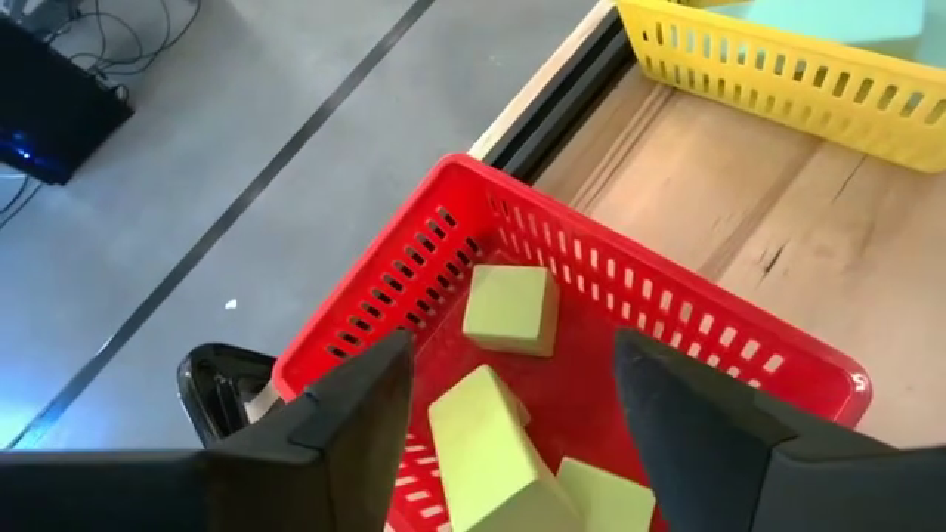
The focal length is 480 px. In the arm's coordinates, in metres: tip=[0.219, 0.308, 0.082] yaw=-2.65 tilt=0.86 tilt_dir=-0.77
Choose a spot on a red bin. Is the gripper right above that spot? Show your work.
Red bin: at (445, 222)
Where the gripper would land: (584, 417)
Gap right in the picture ≈ -0.044 m
Gap up in the picture ≈ 0.075 m
Picture right, in the arm's axes = (cos(yaw), sin(yaw)) = (cos(-2.65), sin(-2.65)) = (-0.882, -0.472)
Picture up, in the arm's axes = (-sin(yaw), cos(yaw)) = (0.472, -0.882)
Move = gap right × picture right + gap up × picture up = -0.044 × (-0.882, -0.472) + 0.075 × (0.472, -0.882) = (0.074, -0.045) m
Target = tip + move = (0.219, 0.308) + (0.074, -0.045) = (0.293, 0.263) m
Distance to move = √(0.074² + (-0.045)²) = 0.087 m
Lined up (within 0.02 m)? 0.087 ≥ 0.02, so no
